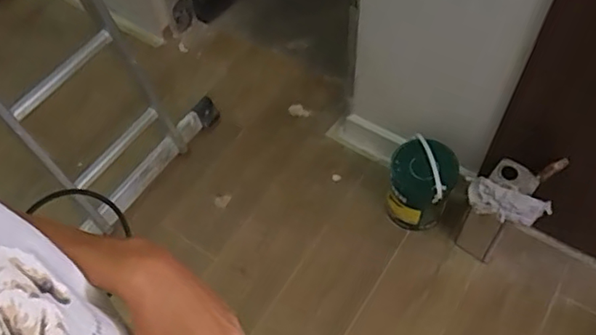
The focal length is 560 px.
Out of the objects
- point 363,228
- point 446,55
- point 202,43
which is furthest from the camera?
point 202,43

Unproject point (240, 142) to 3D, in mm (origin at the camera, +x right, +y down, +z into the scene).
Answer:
(-183, -78, 1763)

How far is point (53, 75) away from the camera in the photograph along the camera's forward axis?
139.6 centimetres

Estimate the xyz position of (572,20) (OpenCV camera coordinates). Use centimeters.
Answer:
(55.8, -29.9, 112.8)

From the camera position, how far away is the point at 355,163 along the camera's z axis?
168.7cm

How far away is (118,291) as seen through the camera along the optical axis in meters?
0.41

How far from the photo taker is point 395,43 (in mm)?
1481

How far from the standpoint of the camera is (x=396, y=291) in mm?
1507

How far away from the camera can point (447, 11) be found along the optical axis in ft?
4.26

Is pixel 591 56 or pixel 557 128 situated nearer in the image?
pixel 591 56

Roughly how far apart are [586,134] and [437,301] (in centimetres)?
56.8

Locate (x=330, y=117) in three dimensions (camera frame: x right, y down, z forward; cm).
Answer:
(10.2, -15.8, 174.9)

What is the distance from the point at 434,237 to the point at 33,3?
6.030 feet

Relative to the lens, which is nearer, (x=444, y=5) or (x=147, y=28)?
(x=444, y=5)

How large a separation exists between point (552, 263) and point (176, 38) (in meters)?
1.43

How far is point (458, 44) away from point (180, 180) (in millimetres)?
890

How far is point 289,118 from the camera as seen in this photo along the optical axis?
1785 millimetres

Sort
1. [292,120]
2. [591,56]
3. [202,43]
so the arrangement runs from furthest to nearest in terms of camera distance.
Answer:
1. [202,43]
2. [292,120]
3. [591,56]

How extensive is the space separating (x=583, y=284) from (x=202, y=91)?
4.224ft

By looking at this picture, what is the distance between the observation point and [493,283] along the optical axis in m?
1.48

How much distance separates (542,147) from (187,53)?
47.43 inches

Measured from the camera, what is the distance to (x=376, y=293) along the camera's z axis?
1513 millimetres

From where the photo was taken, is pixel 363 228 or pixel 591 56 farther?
pixel 363 228
